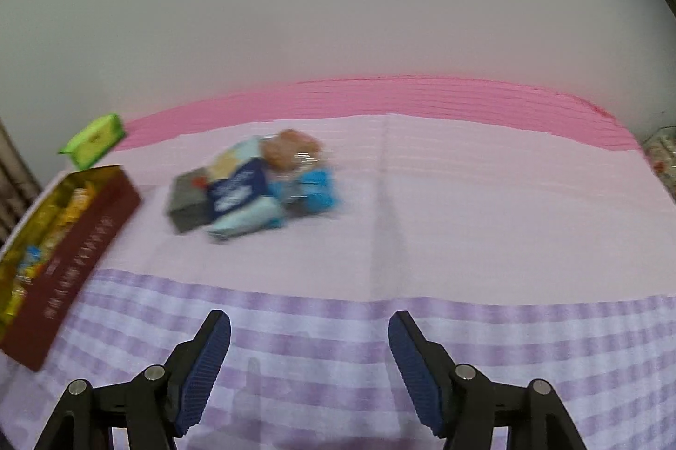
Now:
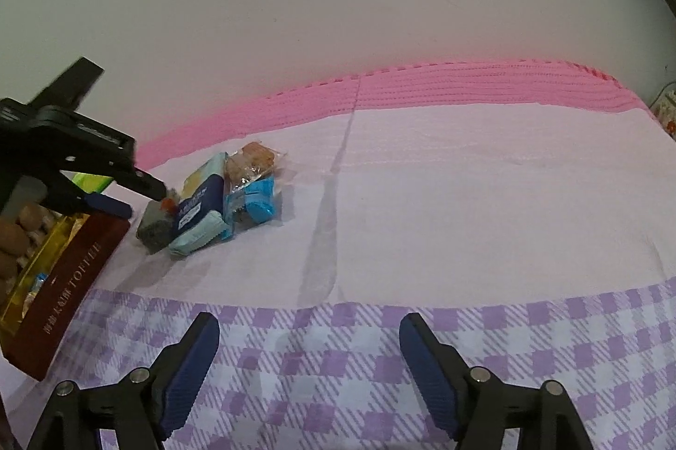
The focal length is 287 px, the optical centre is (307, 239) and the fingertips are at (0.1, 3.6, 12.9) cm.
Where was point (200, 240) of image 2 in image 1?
[250, 225]
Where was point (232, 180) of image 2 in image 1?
[278, 166]
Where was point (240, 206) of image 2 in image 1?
[300, 195]
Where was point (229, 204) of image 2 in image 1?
[280, 190]
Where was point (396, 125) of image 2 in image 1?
[430, 136]
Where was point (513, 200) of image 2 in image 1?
[531, 219]
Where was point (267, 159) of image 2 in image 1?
[313, 150]
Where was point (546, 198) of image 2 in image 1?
[555, 221]
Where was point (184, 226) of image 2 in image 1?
[227, 208]
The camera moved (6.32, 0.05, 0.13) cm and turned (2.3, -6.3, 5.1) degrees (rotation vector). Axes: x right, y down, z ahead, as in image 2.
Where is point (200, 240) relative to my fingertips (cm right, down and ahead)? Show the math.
In image 1: (250, 225)
Lens distortion: small
Corrected for the turn = (250, 225) rotated by (-2.3, 6.3, -5.1) degrees = (282, 240)
Shift in x = 282 - 200 = 82 px
Pixels from centre = 282 - 307 = -25 px
Depth = (focal length · move right - pixels from centre · move ahead) / shift = (287 · 6.32 - (-25) · 0.13) / 82 = (1813.84 - (-3.25)) / 82 = 1817.09 / 82 = 22.2 cm
Right of the camera ≈ -8.7 cm
Down from the camera ≈ 0.0 cm
From the fingertips = (right, down, depth) - fingertips = (-8.7, 0.0, 22.2) - (0.1, 3.6, 12.9) = (-8.8, -3.6, 9.3) cm
Between the fingers? no
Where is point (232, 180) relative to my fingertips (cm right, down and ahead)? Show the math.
In image 1: (278, 166)
Lens distortion: small
Corrected for the turn = (278, 166) rotated by (-2.3, 6.3, -5.1) degrees = (304, 180)
Shift in x = 304 - 232 = 72 px
Pixels from centre = 304 - 307 = -3 px
Depth = (focal length · move right - pixels from centre · move ahead) / shift = (287 · 6.32 - (-3) · 0.13) / 72 = (1813.84 - (-0.39)) / 72 = 1814.23 / 72 = 25.2 cm
Right of the camera ≈ -6.8 cm
Down from the camera ≈ -5.4 cm
From the fingertips = (right, down, depth) - fingertips = (-6.8, -5.4, 25.2) - (0.1, 3.6, 12.9) = (-6.9, -9.0, 12.3) cm
Between the fingers? no
